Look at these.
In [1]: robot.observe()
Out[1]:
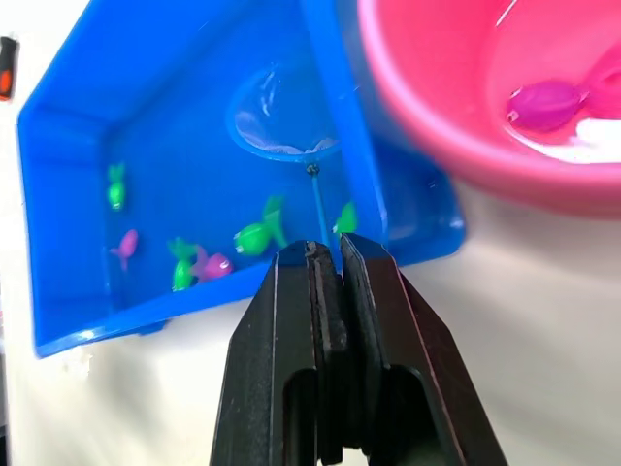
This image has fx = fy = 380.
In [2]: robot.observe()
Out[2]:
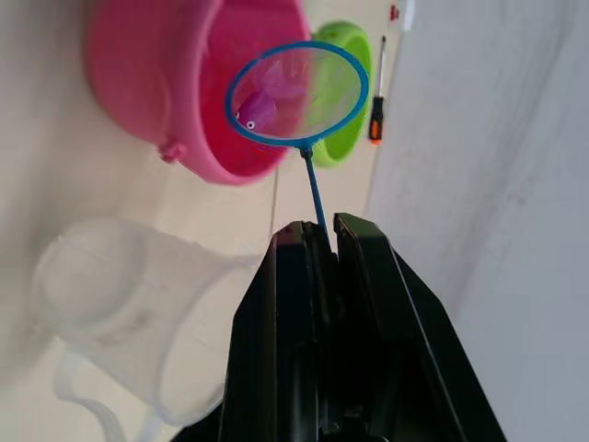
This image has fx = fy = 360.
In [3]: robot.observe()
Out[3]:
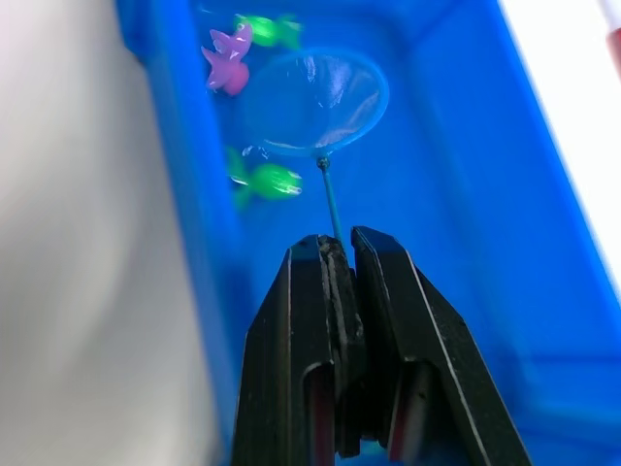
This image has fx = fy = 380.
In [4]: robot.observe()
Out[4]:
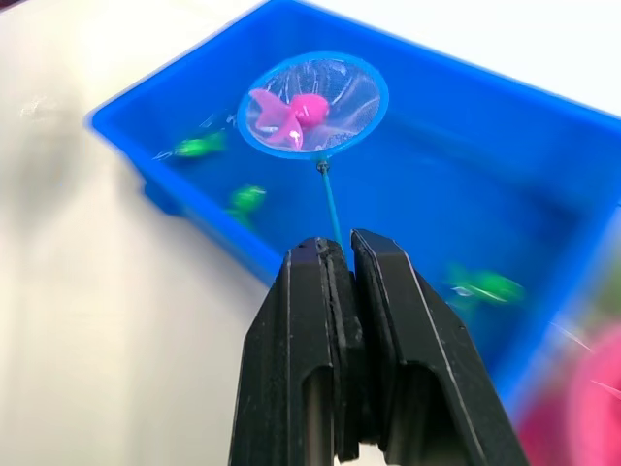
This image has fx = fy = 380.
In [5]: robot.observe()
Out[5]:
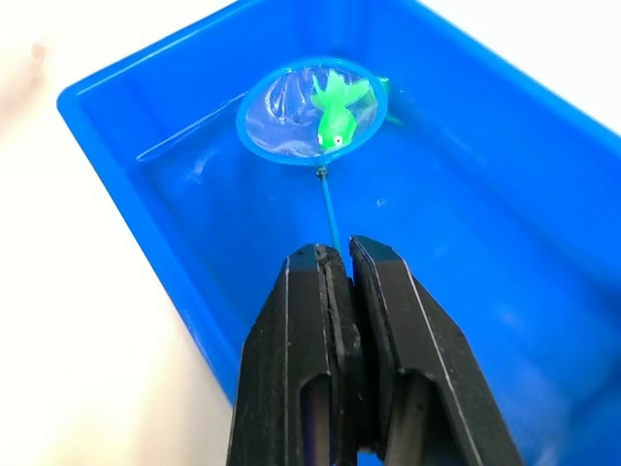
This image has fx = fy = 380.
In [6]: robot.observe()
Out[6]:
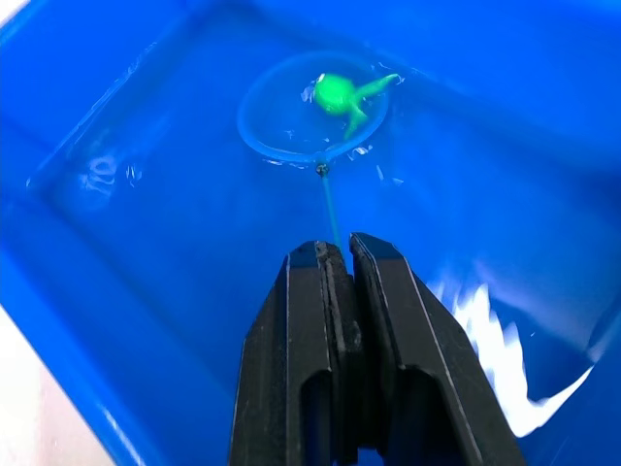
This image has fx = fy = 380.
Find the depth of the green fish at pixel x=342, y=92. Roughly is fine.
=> 0.16m
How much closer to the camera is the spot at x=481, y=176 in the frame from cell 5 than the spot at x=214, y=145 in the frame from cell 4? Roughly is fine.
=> 0.10m
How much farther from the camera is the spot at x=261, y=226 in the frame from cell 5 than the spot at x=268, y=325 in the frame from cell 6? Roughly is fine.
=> 0.14m
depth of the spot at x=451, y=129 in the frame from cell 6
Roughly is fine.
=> 0.15m
